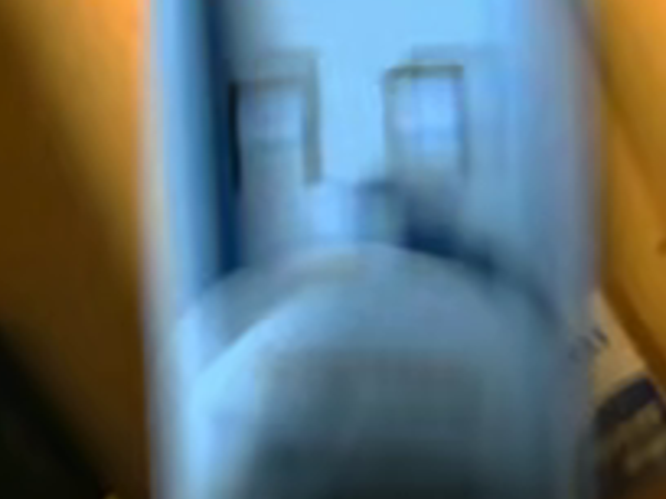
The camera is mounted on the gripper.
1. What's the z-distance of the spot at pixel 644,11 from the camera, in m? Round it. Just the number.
0.14
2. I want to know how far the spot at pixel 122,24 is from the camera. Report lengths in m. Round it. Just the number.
0.17
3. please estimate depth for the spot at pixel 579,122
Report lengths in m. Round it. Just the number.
0.17
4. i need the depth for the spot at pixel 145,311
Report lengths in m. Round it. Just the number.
0.17
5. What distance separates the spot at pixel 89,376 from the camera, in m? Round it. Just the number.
0.17
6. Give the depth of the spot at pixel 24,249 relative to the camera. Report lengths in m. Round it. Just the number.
0.17
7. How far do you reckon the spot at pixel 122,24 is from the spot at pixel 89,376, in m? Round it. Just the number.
0.05
